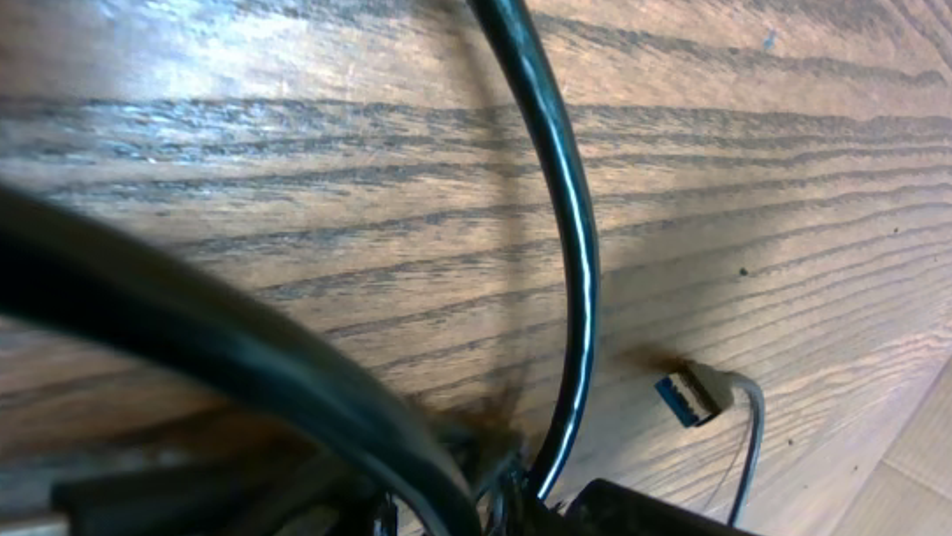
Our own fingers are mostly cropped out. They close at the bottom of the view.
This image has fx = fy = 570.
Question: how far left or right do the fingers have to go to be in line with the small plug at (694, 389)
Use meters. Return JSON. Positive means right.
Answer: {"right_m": 0.063}

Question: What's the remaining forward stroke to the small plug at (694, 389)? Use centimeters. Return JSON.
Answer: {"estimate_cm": 5.3}

